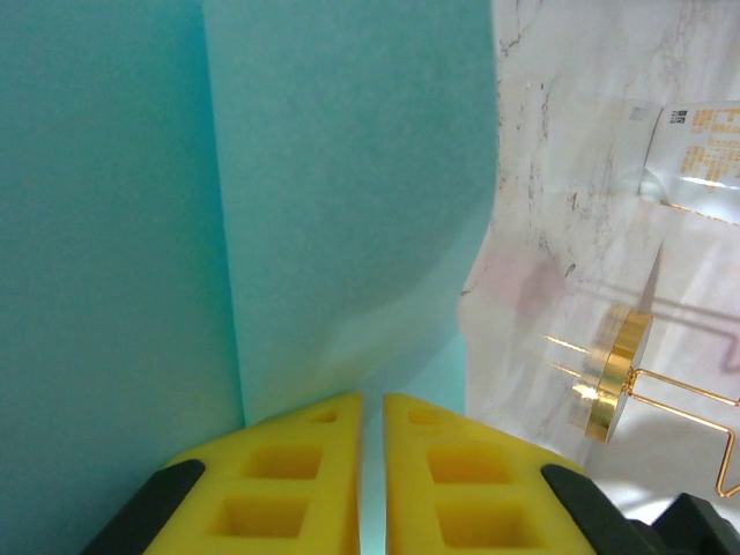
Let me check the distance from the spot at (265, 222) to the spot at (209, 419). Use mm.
about 31 millimeters

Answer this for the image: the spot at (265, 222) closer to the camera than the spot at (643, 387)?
yes

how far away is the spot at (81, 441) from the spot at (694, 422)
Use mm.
about 694 millimeters

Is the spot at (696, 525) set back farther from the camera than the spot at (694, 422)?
no

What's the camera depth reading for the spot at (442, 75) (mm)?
about 88 millimeters

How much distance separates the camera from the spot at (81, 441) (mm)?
about 53 millimeters

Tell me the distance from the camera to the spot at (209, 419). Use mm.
about 68 millimeters

